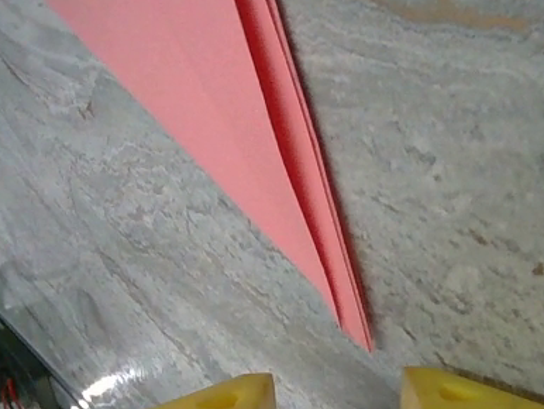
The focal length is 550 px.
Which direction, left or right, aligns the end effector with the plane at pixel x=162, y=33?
Should be left.

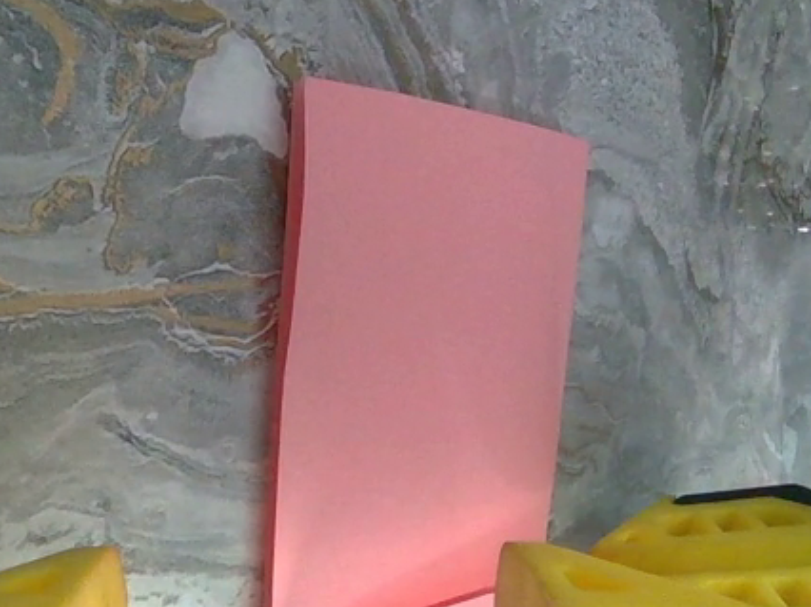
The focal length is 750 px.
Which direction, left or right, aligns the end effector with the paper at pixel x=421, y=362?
Should be right.

